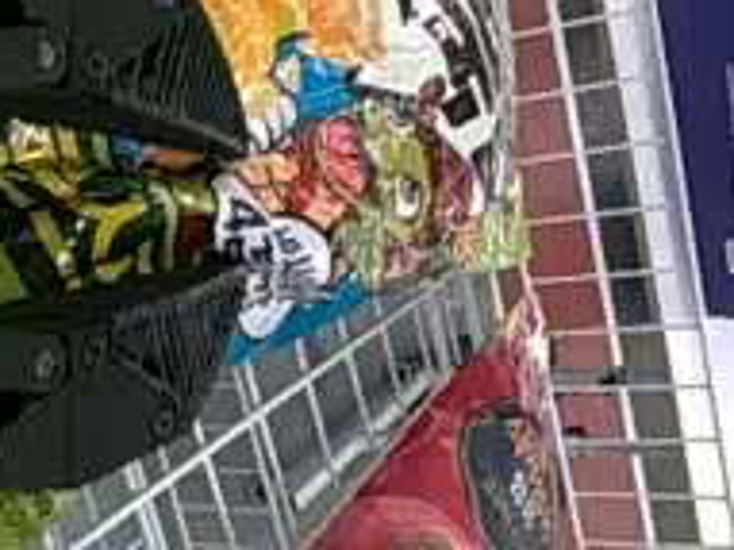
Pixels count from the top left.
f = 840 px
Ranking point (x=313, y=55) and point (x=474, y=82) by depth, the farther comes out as point (x=474, y=82).
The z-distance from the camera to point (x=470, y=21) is 274 millimetres.
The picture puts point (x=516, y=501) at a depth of 284 millimetres.
